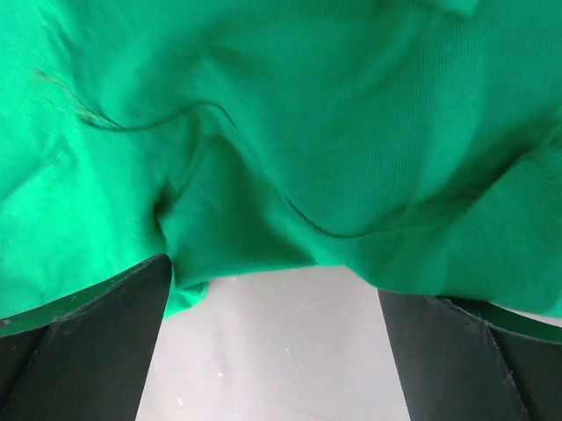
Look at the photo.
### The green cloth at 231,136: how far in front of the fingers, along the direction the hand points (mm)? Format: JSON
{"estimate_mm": 33}

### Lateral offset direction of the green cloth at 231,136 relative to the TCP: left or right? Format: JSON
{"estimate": "left"}

